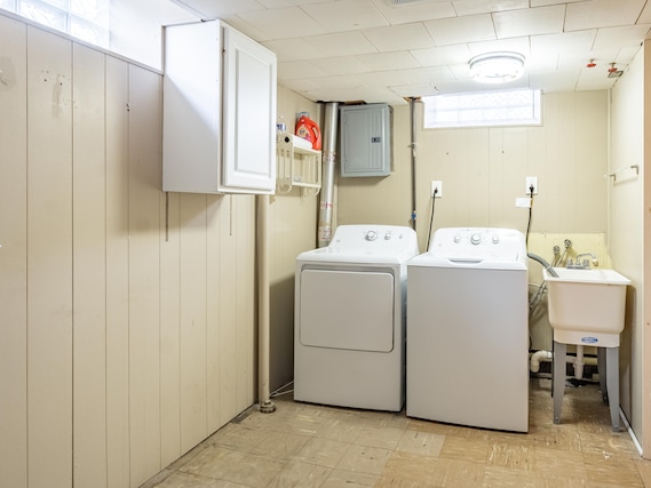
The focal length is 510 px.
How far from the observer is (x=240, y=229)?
117 inches

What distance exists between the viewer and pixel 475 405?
285cm

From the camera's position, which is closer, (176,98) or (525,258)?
(176,98)

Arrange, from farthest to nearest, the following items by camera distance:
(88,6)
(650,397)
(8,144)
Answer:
1. (650,397)
2. (88,6)
3. (8,144)

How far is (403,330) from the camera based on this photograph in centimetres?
311

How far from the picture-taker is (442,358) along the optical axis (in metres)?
2.92

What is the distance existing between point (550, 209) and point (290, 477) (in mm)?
2512

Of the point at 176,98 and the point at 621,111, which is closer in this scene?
the point at 176,98

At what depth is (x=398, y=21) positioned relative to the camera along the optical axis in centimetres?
230

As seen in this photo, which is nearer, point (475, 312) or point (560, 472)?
point (560, 472)

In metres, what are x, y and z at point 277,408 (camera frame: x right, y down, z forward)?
(-0.29, 1.01, 3.15)

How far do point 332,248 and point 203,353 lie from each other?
1.31m

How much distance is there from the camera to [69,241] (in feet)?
6.06

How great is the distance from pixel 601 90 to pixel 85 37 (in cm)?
317

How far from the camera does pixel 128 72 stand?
6.93ft

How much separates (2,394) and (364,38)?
2.11 meters

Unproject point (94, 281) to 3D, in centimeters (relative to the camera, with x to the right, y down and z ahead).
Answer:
(-88, 14, 196)

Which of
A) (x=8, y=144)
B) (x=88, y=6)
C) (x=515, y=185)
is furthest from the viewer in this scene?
(x=515, y=185)

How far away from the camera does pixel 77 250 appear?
1880 millimetres

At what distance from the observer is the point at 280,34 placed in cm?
250

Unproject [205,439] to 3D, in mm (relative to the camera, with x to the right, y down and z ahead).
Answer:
(-624, 1018, 2679)

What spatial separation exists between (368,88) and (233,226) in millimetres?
1375

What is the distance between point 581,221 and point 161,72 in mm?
2853
